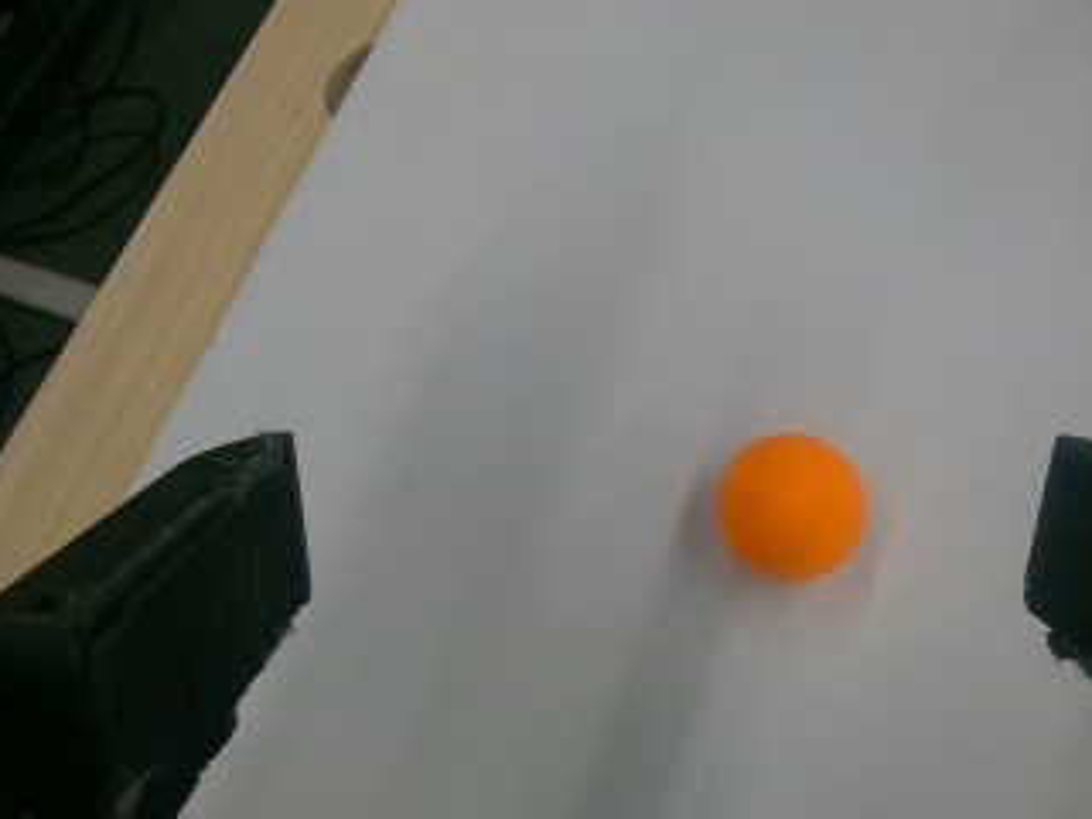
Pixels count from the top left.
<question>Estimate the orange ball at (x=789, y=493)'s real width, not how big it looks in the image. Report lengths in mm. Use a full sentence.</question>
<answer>The width across the orange ball at (x=789, y=493) works out to 39 mm.</answer>
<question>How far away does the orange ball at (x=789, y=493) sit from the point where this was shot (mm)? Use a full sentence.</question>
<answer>The photo places the orange ball at (x=789, y=493) at a depth of 193 mm.</answer>
